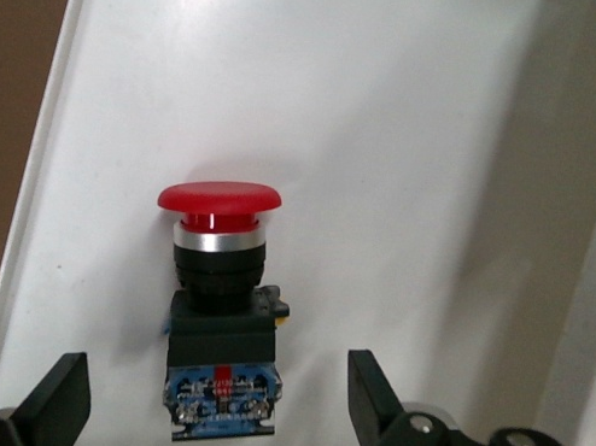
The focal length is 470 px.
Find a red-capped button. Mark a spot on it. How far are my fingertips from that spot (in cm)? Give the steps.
Where the fingertips would meet: at (218, 362), depth ≈ 16.4 cm
Red-capped button: at (215, 205), depth ≈ 13.3 cm
Forward = object depth - fingertip depth = 13.3 - 16.4 = -3.1 cm
Right of the fingertips ≈ 0.1 cm
Down from the fingertips ≈ -5.6 cm
Distance = √(forward² + right² + down²) = √((-3.1)² + 0.1² + (-5.6)²) = 6.4 cm
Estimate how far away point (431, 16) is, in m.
0.17
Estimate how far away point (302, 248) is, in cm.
17.1
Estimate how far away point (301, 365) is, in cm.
17.5
